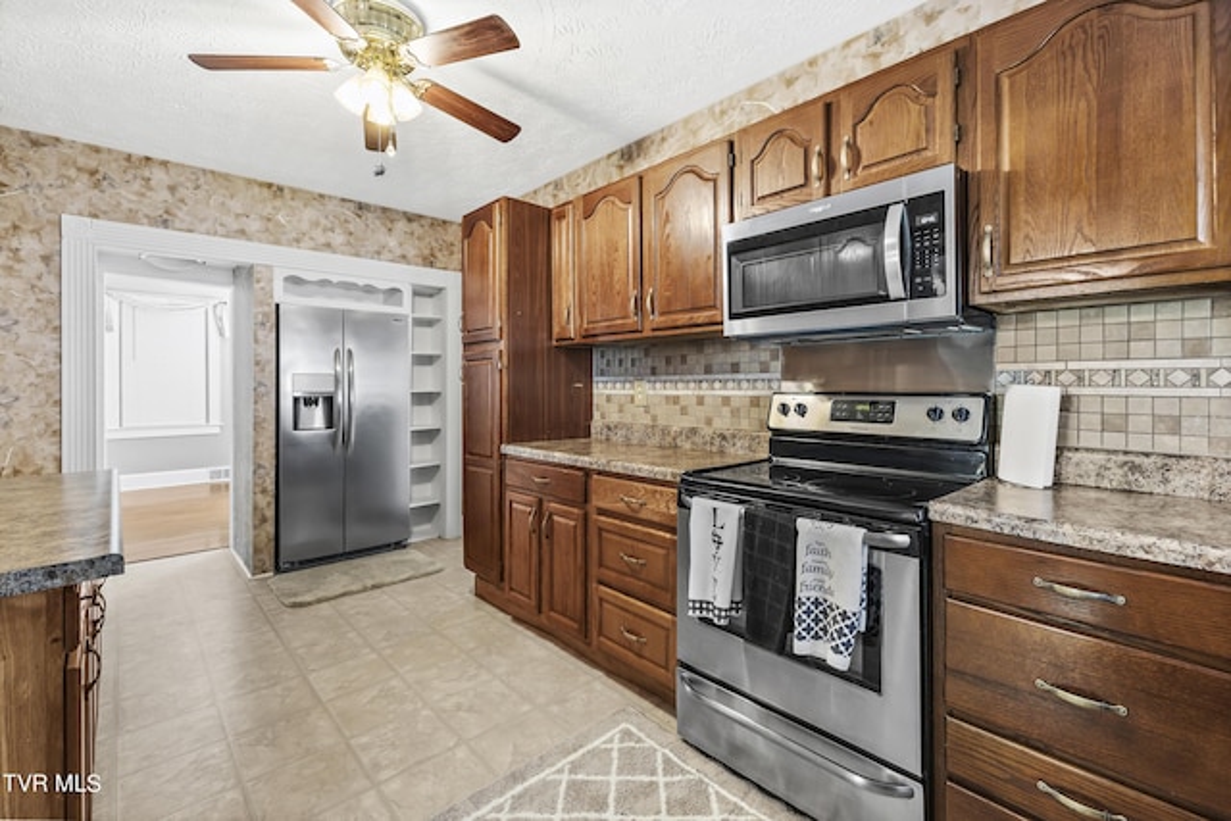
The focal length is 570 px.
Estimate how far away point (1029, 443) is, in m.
1.676
